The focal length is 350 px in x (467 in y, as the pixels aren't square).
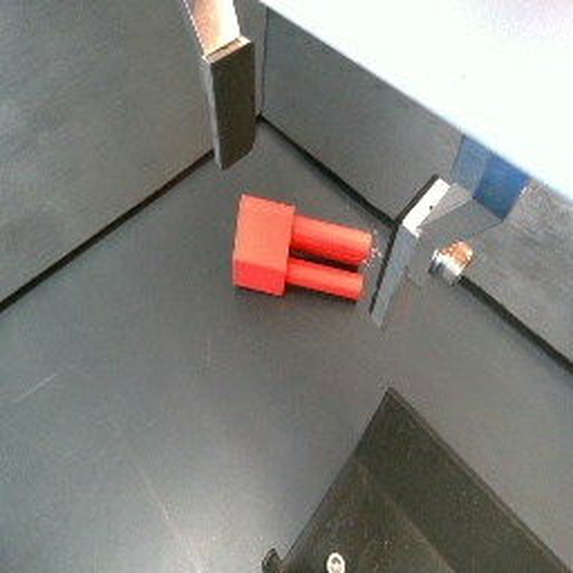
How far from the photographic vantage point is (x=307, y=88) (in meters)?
0.36

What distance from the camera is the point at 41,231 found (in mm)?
286

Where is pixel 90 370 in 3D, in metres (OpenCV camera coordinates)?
(-0.139, 0.045, 0.255)

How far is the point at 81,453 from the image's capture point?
228 millimetres

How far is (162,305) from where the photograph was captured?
28.2cm

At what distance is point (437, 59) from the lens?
68mm

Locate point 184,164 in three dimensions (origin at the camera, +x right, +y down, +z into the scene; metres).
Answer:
(-0.094, -0.092, 0.347)

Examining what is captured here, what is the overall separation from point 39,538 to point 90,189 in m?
0.20

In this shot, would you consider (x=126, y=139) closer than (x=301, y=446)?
No

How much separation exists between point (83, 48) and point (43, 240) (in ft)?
0.42

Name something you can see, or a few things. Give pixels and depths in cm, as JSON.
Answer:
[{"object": "dark slab", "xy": [426, 504], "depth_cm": 19.8}]

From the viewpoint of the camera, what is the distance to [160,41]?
1.075 ft

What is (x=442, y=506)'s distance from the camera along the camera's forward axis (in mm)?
194

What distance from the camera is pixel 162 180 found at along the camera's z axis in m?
0.34

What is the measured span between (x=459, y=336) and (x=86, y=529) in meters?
0.27

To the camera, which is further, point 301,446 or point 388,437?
point 301,446

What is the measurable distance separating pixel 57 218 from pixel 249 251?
0.17m

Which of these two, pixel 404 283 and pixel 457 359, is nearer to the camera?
pixel 404 283
